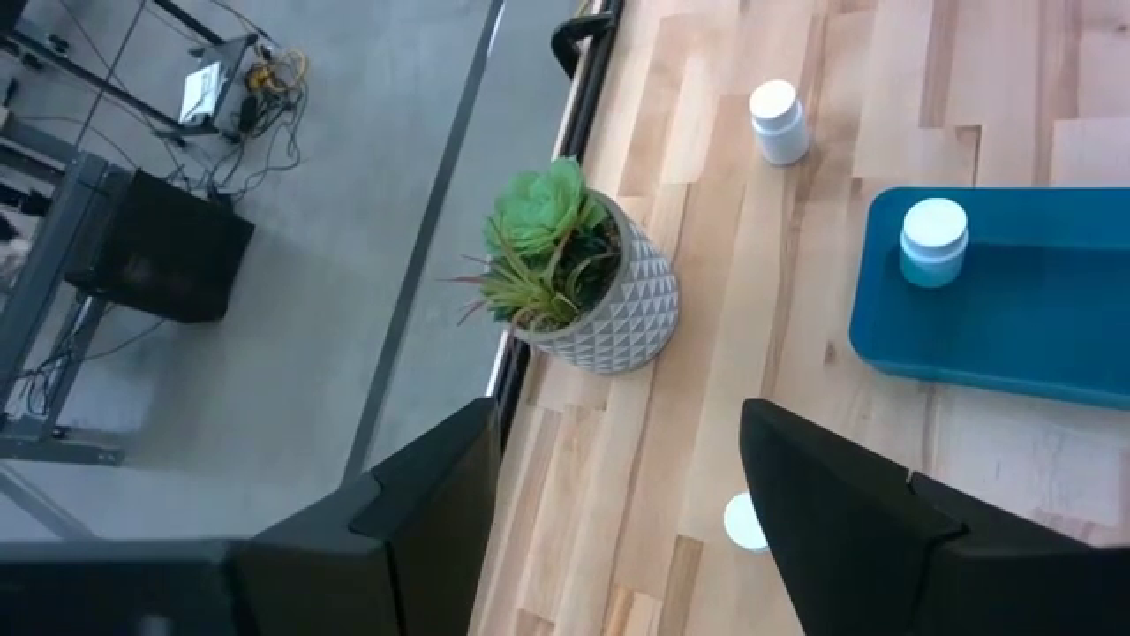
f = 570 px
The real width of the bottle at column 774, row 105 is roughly 41 mm.
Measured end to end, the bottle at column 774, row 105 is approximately 74 mm.
